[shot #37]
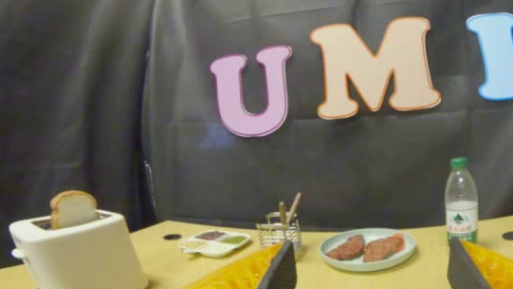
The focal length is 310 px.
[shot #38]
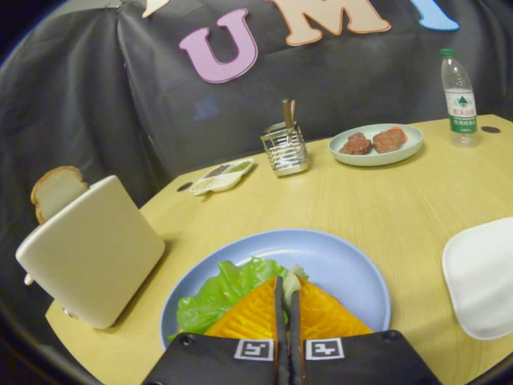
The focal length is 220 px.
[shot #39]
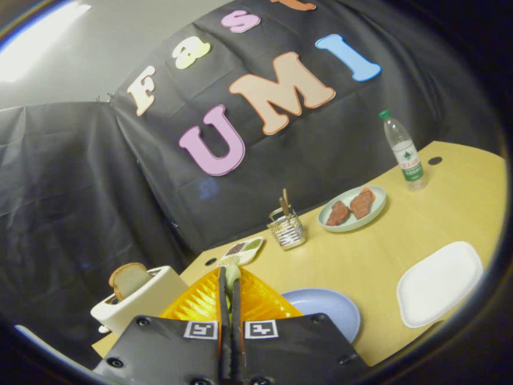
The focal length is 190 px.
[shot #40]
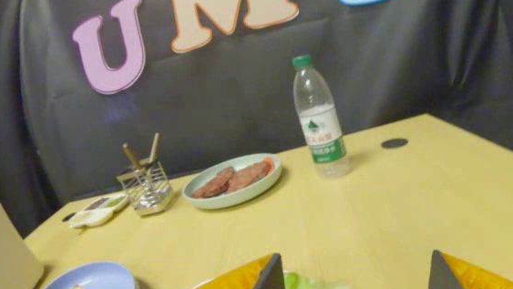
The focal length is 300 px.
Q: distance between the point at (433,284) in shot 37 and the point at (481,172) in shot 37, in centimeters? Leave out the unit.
49.4

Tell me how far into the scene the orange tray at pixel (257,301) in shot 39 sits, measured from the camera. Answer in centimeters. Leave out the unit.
9.3

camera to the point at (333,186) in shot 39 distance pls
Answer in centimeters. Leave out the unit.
76.4

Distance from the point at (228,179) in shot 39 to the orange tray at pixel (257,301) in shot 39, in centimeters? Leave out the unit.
81.7

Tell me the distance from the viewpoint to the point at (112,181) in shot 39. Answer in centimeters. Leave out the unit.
80.0

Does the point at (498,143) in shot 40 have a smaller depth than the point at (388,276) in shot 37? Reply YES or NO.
NO

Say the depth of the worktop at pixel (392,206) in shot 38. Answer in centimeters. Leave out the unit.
24.5

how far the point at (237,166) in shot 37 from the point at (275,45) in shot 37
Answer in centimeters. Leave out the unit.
47.5

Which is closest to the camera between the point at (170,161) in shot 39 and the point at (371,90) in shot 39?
point at (371,90) in shot 39

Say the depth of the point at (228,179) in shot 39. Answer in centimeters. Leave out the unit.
88.7

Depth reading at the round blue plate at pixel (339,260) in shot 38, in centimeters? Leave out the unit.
19.0

